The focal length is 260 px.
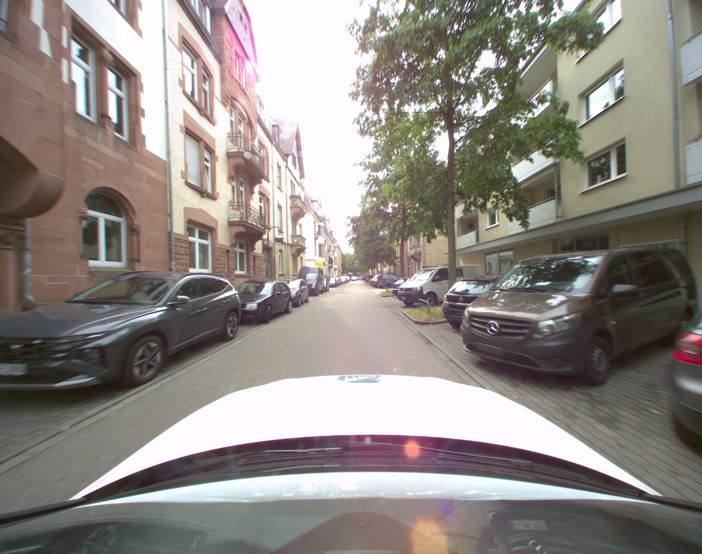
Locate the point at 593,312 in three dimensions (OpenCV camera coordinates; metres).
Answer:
(3.30, 0.51, 3.66)

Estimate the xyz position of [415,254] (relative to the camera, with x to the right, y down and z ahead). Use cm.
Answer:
(783, -266, 3459)

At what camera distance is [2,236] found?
4768mm

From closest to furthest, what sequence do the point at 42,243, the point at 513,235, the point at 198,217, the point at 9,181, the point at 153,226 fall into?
the point at 9,181 → the point at 42,243 → the point at 153,226 → the point at 198,217 → the point at 513,235

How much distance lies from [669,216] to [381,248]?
37.5 metres

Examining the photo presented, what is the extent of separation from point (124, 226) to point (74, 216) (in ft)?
5.32

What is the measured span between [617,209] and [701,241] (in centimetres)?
209

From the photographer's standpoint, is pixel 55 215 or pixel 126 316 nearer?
pixel 126 316

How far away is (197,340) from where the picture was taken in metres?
5.38

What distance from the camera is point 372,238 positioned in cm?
4646

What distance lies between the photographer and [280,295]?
10.3m

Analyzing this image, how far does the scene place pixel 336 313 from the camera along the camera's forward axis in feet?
36.4

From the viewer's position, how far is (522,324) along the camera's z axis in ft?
12.1

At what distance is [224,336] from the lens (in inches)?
251

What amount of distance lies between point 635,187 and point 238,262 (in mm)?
17563

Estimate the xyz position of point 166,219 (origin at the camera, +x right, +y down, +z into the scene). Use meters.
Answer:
(-6.57, -1.92, 9.13)

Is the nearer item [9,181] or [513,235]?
[9,181]

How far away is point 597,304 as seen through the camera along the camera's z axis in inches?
145

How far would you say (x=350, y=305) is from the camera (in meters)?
14.4

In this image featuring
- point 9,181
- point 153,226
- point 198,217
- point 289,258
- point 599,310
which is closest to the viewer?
point 599,310

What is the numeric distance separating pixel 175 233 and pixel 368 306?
29.0 ft

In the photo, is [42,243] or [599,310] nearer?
[599,310]

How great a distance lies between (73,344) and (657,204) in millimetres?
12614
